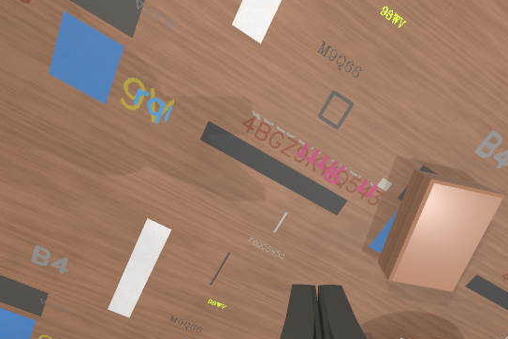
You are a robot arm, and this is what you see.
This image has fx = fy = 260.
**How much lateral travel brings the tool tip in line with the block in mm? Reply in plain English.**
The sideways correction needed to align the end effector with the block is 67 mm to the right.

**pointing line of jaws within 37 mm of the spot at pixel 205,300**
No

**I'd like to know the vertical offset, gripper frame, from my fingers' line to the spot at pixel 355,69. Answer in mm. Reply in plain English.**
The up/down move of the end effector in its own frame that lines it up with the spot at pixel 355,69 is 87 mm up.

